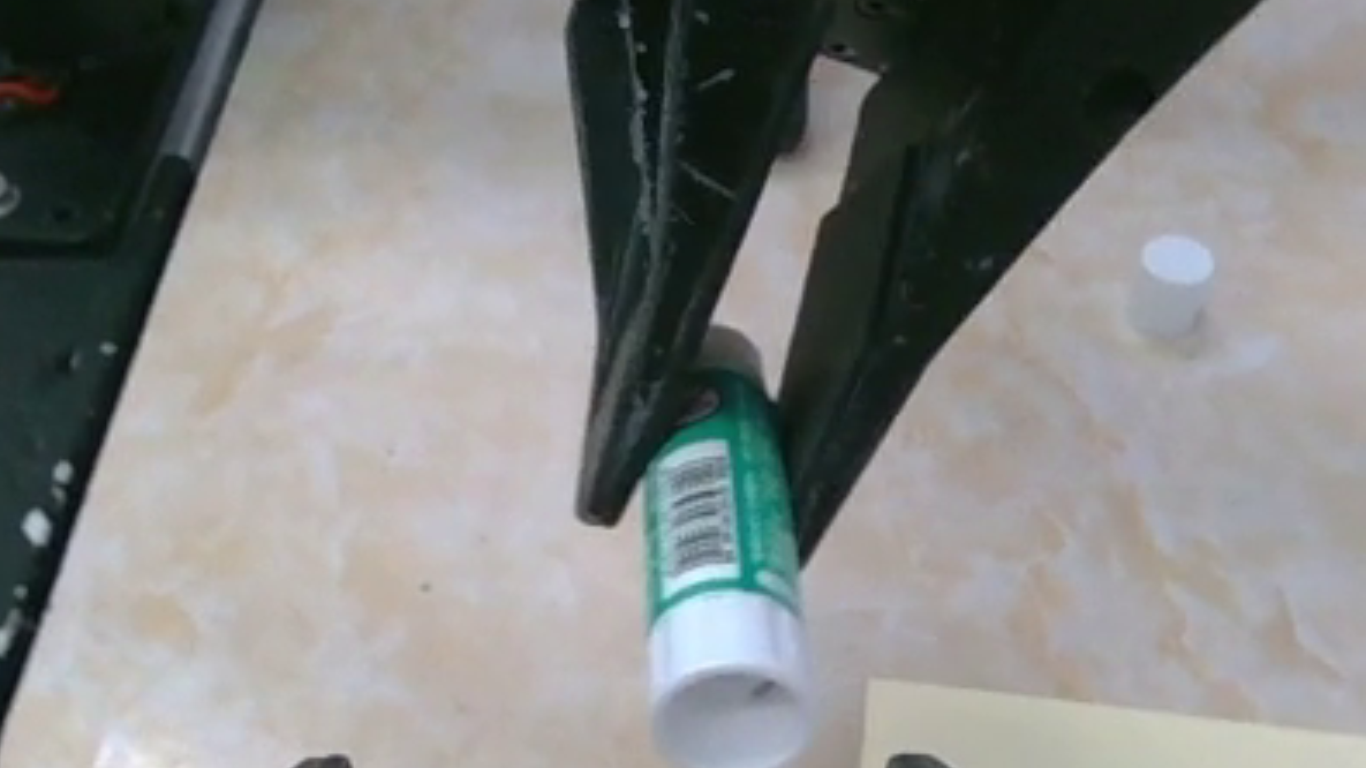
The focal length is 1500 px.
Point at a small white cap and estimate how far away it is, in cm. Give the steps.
Pixel: (727, 634)
Opposite edges: (650, 690), (809, 682)
Apparent size = √((809 − 650)² + (690 − 682)²) = 159 px
Actual size ≈ 1.8 cm
Distance = focal length × actual size / apparent size = 1500 × 1.8 / 159 = 17.0 cm
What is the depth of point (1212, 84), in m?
0.48
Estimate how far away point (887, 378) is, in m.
0.19
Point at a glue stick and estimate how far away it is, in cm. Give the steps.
Pixel: (717, 510)
Opposite edges: (647, 556), (792, 548)
Apparent size = √((792 − 647)² + (556 − 548)²) = 145 px
Actual size ≈ 1.7 cm
Distance = focal length × actual size / apparent size = 1500 × 1.7 / 145 = 17.6 cm
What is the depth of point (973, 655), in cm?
35.8
